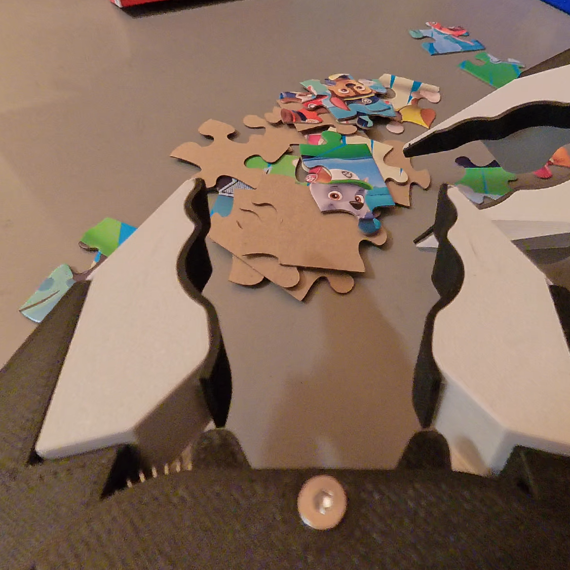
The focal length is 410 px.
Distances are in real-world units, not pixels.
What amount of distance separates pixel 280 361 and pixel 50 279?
113mm

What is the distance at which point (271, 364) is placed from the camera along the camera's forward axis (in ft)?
0.609

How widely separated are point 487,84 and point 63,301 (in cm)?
34.4

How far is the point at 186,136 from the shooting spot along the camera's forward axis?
25.8 centimetres

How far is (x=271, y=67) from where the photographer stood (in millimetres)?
302

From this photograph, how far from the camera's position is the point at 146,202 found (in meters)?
0.230

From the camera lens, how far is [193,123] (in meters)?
0.266

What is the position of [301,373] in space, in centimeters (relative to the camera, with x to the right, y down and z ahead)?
(0.9, 3.6, 18.4)

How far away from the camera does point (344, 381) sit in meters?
0.182

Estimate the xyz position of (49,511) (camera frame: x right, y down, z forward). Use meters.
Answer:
(-0.029, 0.028, 0.061)

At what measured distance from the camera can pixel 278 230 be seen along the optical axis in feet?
0.695

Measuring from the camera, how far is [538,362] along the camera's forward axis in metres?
0.070

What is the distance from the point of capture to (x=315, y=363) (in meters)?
0.186

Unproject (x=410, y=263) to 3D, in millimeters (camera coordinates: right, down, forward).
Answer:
(68, -13, 213)
